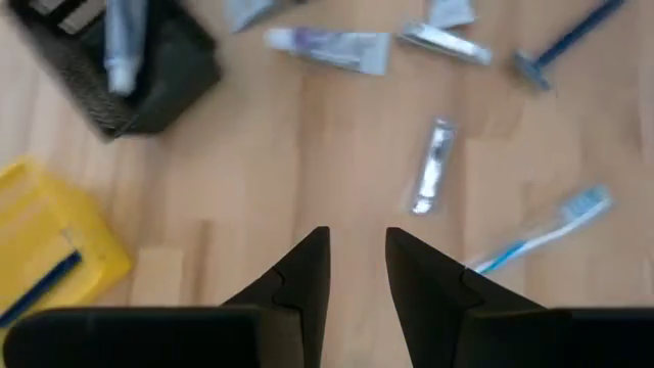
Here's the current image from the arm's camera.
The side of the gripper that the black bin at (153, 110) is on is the left.
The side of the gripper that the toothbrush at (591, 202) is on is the right.
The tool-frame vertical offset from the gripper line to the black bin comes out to 0.024 m up.
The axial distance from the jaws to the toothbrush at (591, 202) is 0.140 m.
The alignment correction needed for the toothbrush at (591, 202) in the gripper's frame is 0.193 m right and 0.043 m down.
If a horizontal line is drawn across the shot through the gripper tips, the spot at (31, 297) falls below it.
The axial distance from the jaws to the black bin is 0.160 m.
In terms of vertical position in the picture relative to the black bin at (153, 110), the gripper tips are further down.
